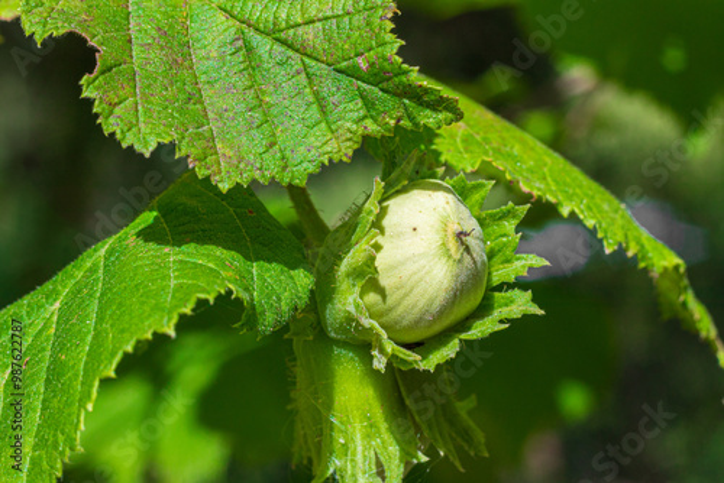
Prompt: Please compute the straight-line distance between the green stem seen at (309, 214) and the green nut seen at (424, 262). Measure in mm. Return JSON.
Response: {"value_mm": 17}

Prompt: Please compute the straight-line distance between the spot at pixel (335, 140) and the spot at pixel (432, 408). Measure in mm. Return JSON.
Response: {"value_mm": 29}

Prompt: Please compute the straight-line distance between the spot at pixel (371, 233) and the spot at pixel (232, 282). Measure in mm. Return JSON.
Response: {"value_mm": 14}

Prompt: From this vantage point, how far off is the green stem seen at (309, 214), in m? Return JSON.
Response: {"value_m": 0.119}

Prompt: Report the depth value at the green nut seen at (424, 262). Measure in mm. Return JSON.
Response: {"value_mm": 107}

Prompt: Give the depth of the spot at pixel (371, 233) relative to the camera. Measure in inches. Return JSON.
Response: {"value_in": 4.2}

